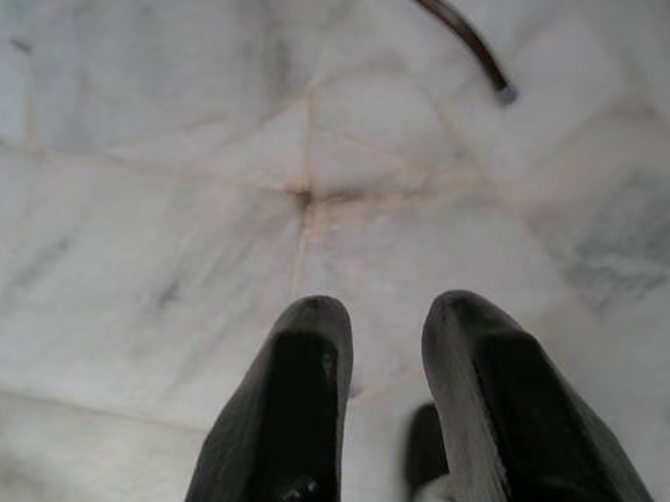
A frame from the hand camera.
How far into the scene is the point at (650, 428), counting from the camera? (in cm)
67.8
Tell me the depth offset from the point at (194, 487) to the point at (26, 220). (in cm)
72.3
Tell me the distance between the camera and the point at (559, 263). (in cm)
73.7
